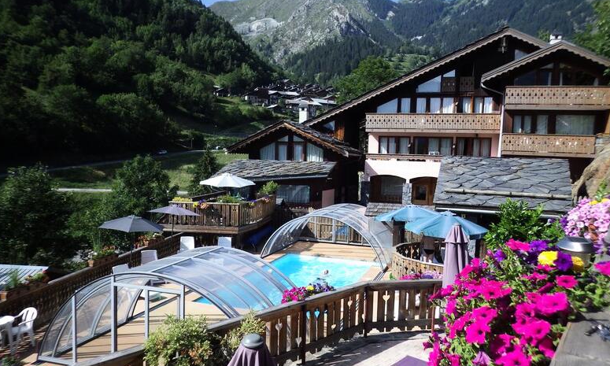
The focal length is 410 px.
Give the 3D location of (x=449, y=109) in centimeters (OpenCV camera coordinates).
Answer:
(1034, -523, 2957)

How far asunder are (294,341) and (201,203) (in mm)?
14973

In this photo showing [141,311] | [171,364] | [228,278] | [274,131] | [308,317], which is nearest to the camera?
[171,364]

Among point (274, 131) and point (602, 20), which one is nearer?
point (602, 20)

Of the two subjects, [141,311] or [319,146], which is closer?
[141,311]

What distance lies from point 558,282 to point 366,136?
34239 millimetres

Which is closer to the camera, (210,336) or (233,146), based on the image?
(210,336)

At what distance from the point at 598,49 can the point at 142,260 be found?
99.5 ft

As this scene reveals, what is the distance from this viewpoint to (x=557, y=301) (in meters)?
3.10

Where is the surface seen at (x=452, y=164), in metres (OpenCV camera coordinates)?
(6.00, -0.77, 16.79)

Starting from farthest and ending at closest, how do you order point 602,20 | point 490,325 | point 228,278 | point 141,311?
1. point 602,20
2. point 141,311
3. point 228,278
4. point 490,325

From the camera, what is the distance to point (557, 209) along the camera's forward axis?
493 inches

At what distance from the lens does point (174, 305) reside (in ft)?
43.0

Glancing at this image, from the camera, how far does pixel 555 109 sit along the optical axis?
80.6ft

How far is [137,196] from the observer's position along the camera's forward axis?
27.3m

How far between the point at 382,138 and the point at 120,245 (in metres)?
19.1

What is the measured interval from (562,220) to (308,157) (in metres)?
24.3

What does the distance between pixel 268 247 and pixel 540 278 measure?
17791mm

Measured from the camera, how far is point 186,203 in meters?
21.2

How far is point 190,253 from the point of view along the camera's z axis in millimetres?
10123

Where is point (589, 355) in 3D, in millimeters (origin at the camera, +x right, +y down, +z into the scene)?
(1758, 1067, 2551)

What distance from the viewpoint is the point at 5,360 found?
6795 millimetres

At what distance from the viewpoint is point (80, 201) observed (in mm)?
35617
